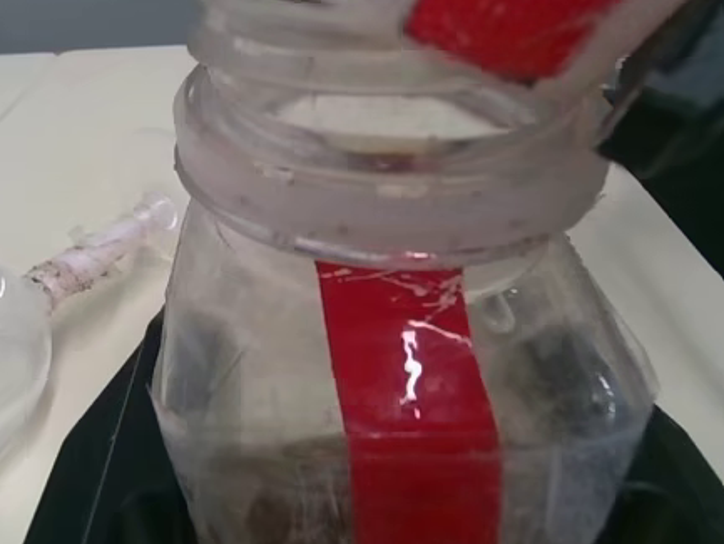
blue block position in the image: not in frame
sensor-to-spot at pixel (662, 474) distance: 7 centimeters
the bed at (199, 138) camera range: not in frame
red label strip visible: yes
